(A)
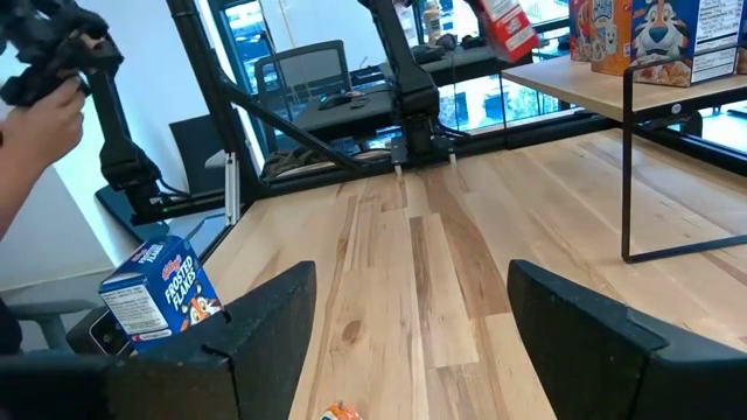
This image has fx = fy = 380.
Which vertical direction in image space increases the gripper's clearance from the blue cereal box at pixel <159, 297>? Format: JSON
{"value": "up"}
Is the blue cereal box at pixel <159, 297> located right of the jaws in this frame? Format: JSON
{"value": false}
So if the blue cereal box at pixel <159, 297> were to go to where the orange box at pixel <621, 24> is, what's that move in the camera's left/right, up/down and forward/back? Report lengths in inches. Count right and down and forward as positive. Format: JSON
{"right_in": 17.0, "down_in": -10.5, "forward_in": 4.0}
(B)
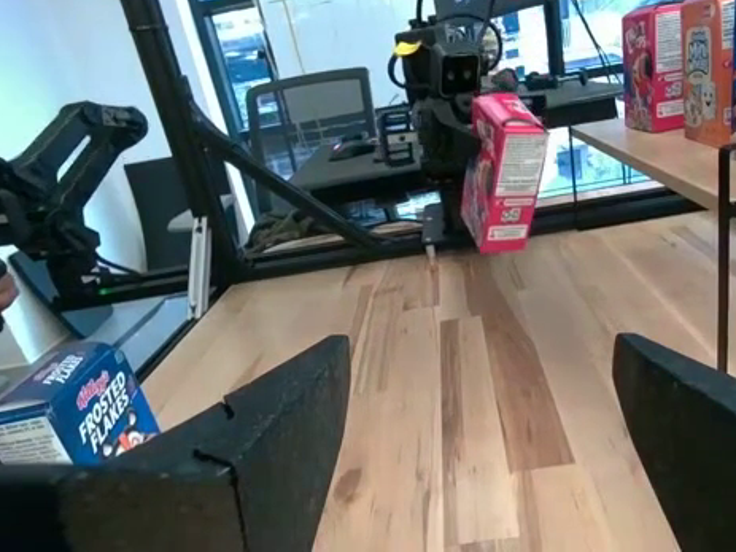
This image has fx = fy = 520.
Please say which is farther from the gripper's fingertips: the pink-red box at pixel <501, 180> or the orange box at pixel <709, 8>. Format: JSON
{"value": "orange box"}
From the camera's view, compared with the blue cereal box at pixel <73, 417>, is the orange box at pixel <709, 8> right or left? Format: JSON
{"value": "right"}
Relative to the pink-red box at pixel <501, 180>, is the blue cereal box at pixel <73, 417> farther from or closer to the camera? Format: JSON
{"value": "closer"}
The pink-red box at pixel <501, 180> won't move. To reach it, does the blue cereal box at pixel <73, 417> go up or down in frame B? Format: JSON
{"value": "up"}
